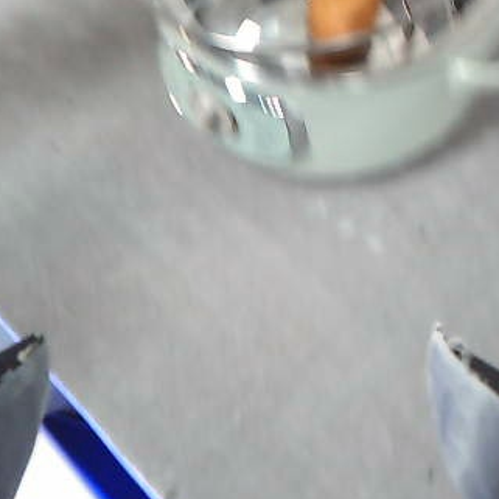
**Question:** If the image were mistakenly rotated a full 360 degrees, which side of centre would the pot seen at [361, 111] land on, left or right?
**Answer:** right

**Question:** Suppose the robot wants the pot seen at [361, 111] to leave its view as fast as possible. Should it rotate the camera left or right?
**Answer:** left

